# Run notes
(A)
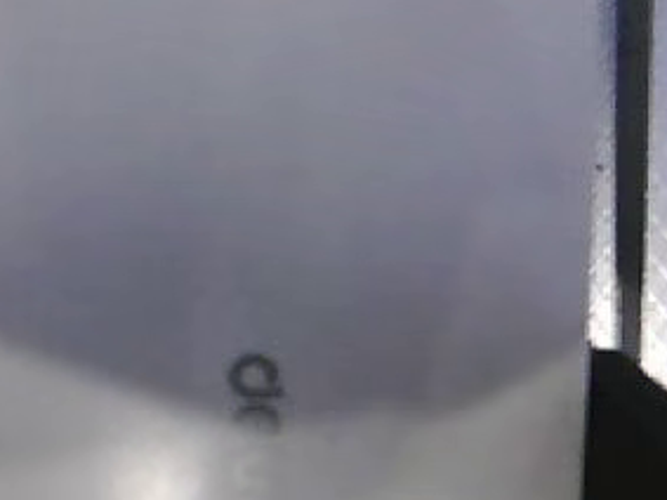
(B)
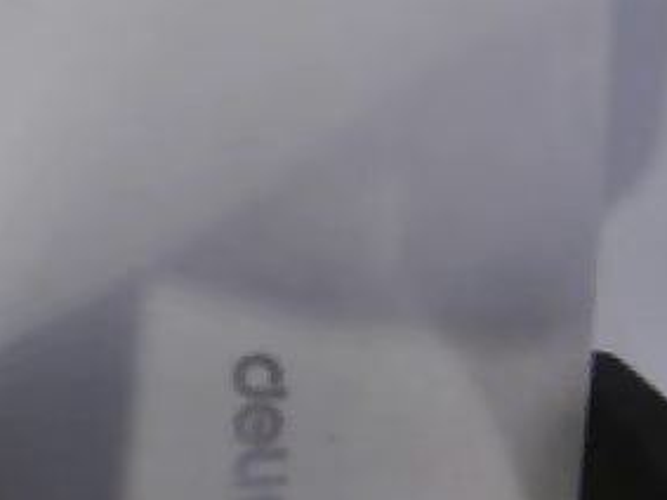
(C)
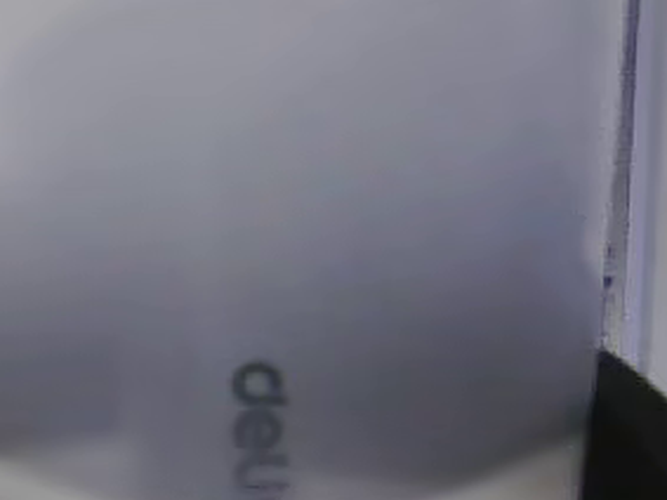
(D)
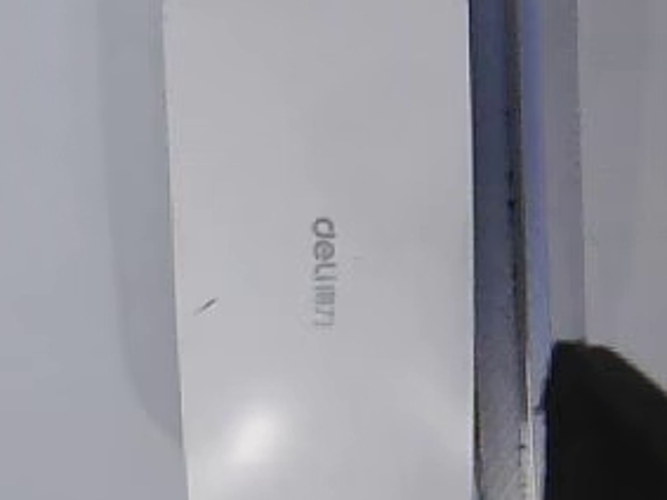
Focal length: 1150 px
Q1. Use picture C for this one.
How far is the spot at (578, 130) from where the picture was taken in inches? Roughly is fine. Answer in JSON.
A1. {"result_in": 4}

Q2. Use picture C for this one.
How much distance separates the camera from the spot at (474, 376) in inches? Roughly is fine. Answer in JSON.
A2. {"result_in": 4}

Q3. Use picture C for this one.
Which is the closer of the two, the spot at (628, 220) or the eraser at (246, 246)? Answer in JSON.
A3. {"result": "eraser at (246, 246)"}

